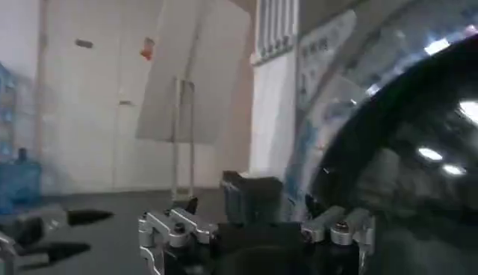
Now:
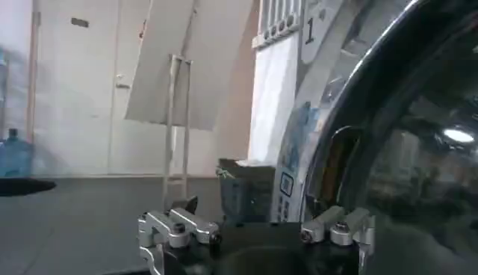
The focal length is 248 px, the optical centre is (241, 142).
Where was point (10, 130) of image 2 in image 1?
[20, 150]
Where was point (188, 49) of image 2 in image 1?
[191, 72]
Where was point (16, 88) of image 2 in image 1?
[24, 109]
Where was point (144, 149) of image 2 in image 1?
[148, 163]
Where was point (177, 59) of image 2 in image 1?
[181, 82]
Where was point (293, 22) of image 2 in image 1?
[289, 41]
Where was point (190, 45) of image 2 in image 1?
[194, 67]
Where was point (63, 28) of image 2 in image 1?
[69, 49]
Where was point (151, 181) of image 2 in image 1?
[156, 195]
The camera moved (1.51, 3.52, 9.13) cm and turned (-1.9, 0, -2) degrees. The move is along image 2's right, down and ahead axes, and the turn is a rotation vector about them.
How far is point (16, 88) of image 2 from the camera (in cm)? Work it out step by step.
In image 1: (24, 109)
Lens distortion: small
Corrected for the turn = (24, 109) rotated by (1.9, 0, 2) degrees = (24, 93)
Disparity in x = 24 − 16 = 8 px, too small to triangulate
Depth by eye ≈ 264.7 cm
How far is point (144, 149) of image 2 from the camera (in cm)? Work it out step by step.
In image 1: (148, 163)
Lens distortion: small
Corrected for the turn = (148, 163) rotated by (1.9, 0, 2) degrees = (148, 151)
Disparity in x = 148 − 144 = 4 px, too small to triangulate
Depth by eye ≈ 324.1 cm
